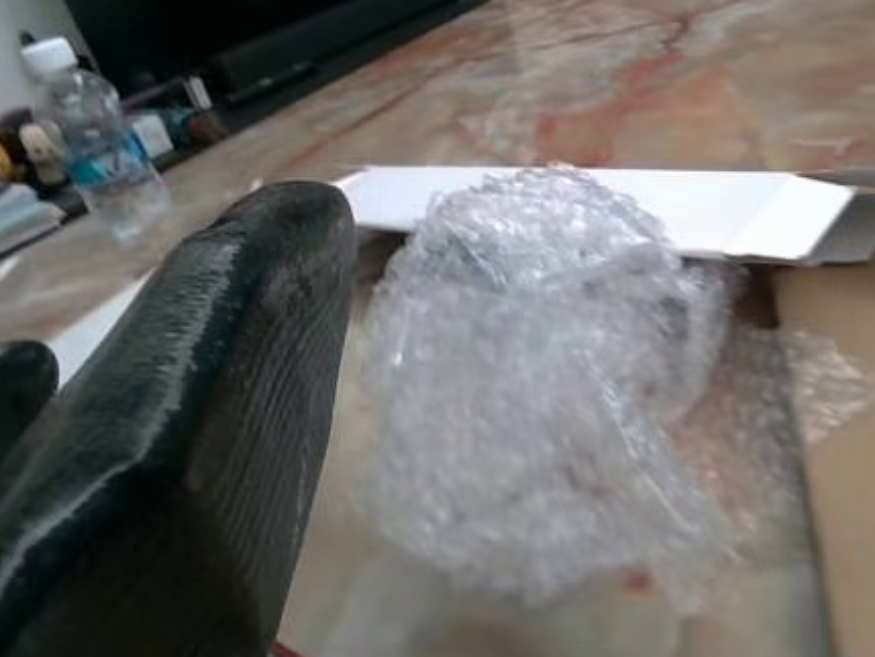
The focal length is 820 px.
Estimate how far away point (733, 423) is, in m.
0.21
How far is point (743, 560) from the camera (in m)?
0.19
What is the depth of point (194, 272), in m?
0.07
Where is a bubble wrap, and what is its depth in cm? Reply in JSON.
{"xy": [545, 343], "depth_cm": 15.9}
